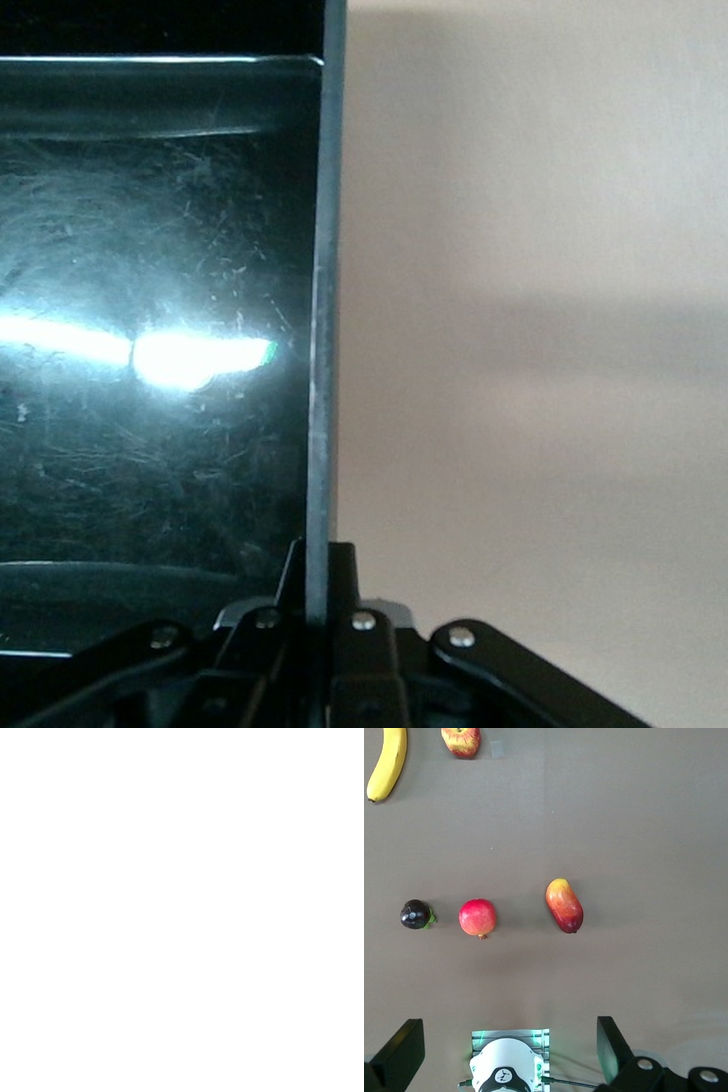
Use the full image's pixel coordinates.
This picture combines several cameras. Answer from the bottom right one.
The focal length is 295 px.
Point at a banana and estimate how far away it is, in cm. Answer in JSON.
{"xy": [388, 762], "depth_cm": 54.2}
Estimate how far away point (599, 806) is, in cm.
60.3
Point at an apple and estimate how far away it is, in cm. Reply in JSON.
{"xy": [461, 739], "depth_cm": 50.9}
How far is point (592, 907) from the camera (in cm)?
66.0
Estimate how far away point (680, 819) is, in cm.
61.5
